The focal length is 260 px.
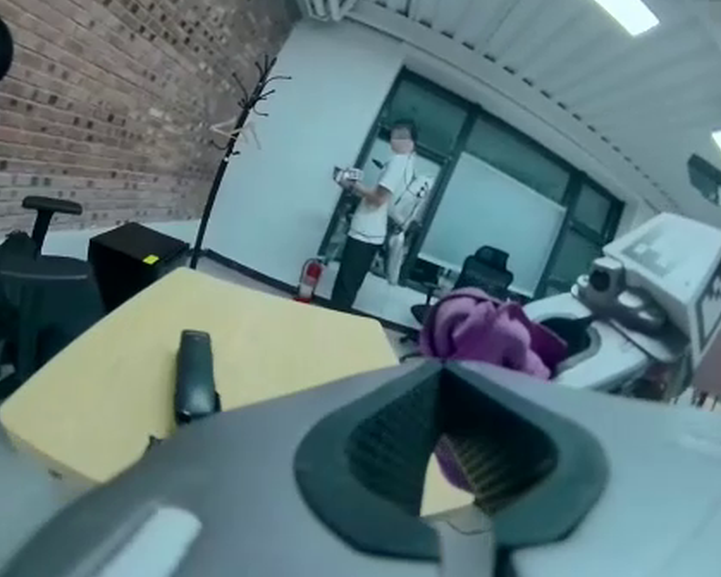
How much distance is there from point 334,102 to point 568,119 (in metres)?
2.410

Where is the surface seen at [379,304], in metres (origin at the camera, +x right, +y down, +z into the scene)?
(0.183, 0.156, 2.625)

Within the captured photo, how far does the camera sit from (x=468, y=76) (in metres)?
1.777

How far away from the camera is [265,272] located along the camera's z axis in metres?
2.581

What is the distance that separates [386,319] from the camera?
103.83 inches

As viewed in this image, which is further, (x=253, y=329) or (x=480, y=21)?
(x=480, y=21)

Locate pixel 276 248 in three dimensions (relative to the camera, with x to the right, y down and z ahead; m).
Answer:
(-0.806, -0.356, 2.505)

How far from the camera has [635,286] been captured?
0.110m

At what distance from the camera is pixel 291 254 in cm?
251.9

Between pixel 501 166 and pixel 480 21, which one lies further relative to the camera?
pixel 501 166

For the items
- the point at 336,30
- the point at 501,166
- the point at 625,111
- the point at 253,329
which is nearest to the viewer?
the point at 253,329

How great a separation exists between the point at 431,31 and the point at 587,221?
2.931 m

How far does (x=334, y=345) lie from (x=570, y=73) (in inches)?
102.64

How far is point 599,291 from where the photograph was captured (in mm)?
131

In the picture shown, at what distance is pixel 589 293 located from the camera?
0.140m

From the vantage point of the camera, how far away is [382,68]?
1.892m

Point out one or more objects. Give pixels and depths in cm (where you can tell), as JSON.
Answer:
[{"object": "telephone", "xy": [193, 372]}, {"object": "cloth", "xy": [486, 333], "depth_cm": 11.5}]

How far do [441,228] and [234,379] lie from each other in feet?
8.165
